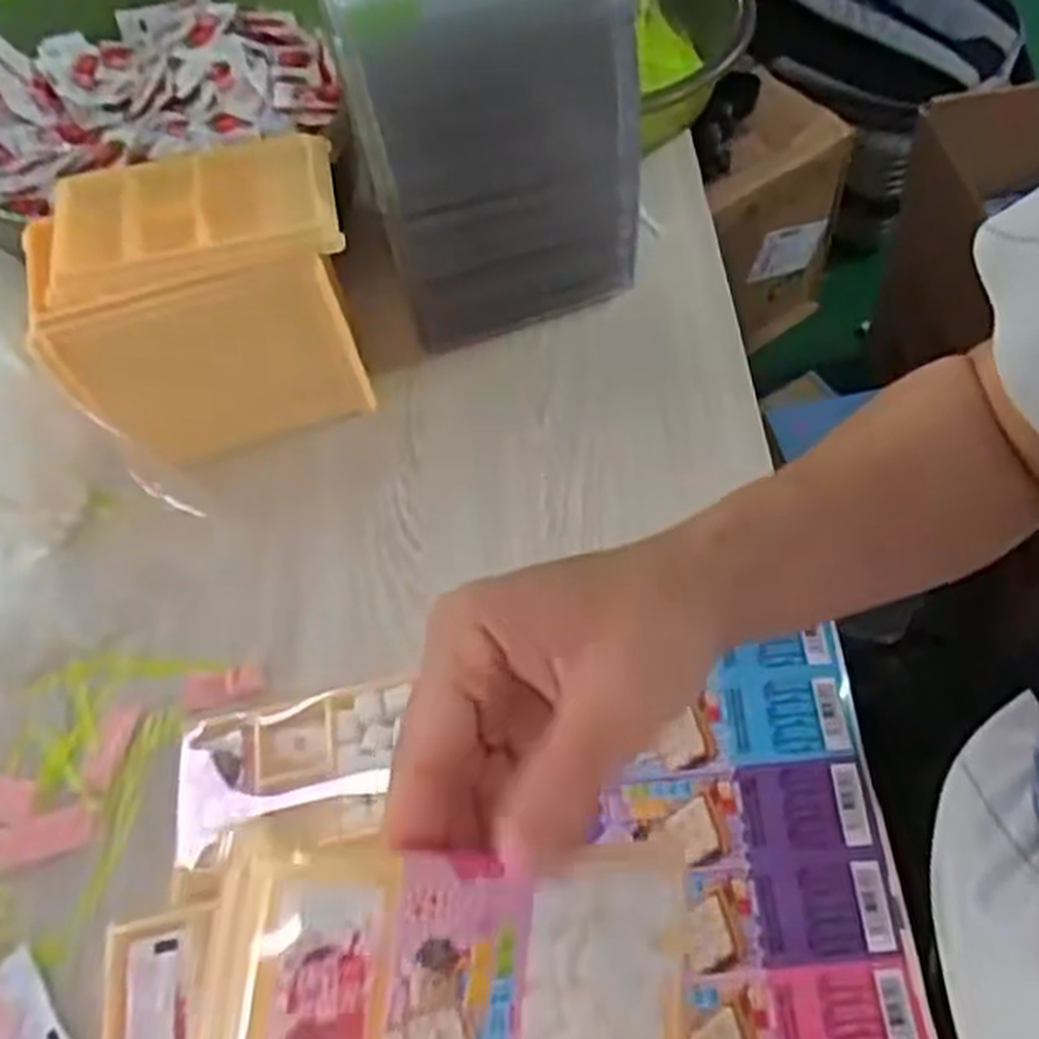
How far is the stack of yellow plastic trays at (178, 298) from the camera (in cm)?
53.2
